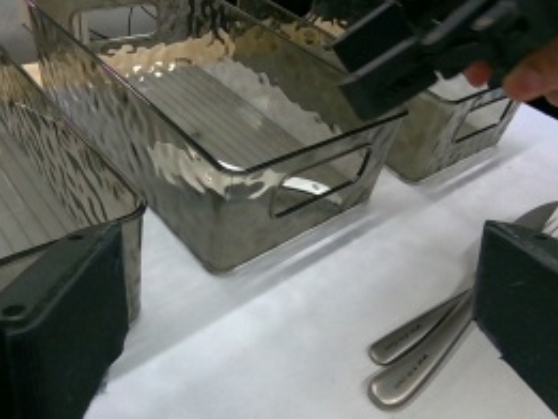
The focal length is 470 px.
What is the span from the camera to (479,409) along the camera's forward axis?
23.8 centimetres

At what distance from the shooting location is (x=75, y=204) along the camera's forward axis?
265 mm

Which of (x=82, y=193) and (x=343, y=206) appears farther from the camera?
(x=343, y=206)

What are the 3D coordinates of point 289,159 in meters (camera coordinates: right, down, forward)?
(0.005, -0.026, 0.243)

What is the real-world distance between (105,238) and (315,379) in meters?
0.173

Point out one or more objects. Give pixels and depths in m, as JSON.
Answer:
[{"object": "leftover cutlery", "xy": [443, 326], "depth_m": 0.273}, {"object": "worktop", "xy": [261, 385], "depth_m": 0.225}]

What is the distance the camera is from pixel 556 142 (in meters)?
0.496

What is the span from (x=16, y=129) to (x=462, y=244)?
1.071 feet

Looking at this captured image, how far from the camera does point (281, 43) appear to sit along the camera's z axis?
0.377m

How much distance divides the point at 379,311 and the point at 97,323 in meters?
0.217

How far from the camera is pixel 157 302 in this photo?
24.9 cm

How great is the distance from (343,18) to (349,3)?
0.060 feet

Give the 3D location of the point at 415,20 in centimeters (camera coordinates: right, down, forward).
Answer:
(7.4, -10.3, 25.5)

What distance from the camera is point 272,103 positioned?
1.333ft

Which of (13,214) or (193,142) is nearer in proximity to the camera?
(193,142)

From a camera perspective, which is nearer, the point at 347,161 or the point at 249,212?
the point at 249,212

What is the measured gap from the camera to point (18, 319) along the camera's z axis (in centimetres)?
6.2

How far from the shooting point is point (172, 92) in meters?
0.419
